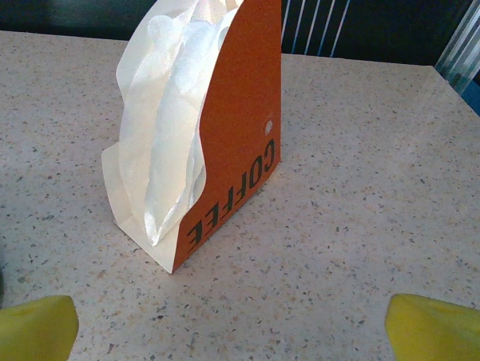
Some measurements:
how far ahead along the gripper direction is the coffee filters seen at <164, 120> 79 mm
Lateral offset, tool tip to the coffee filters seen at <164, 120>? Left: 30 mm
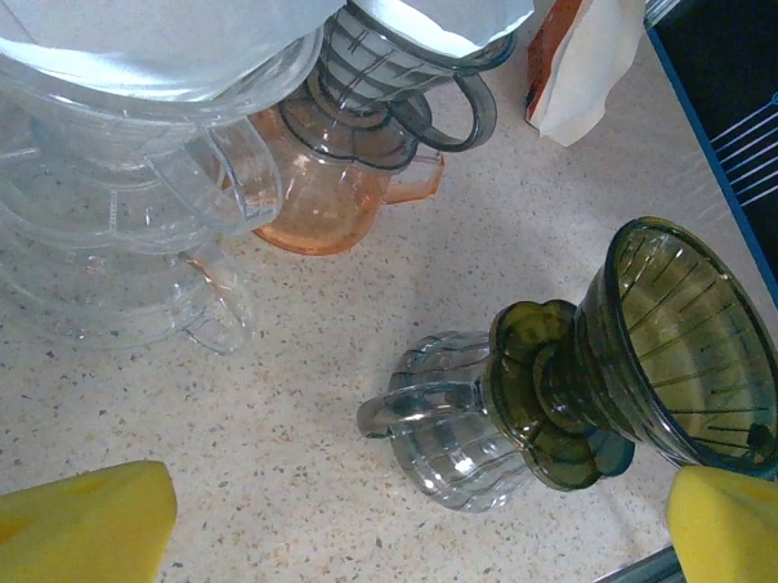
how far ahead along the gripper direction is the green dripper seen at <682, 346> 136 mm
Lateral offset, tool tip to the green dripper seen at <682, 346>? Right: 123 mm
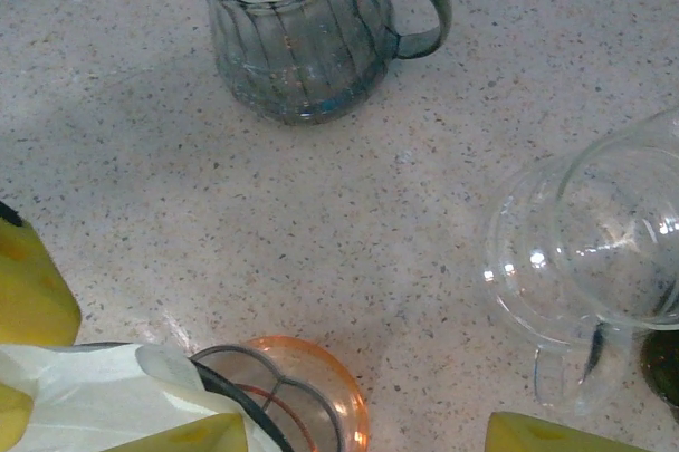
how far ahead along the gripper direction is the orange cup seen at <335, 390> 130 mm
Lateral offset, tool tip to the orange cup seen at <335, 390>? Left: 16 mm
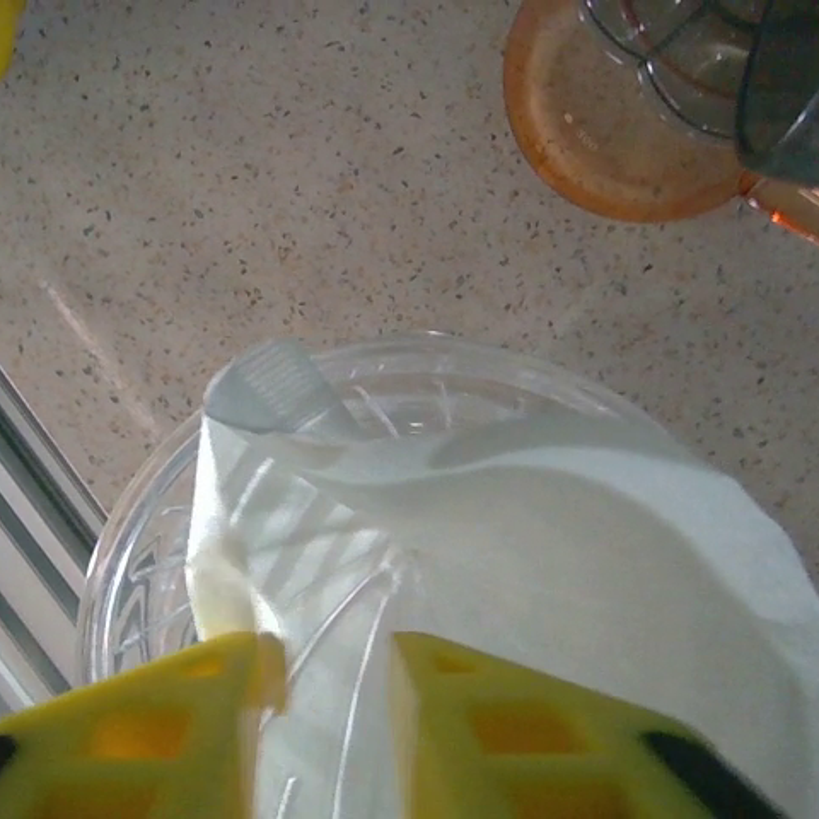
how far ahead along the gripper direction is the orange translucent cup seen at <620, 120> 199 mm
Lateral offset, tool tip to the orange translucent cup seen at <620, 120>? Right: 110 mm
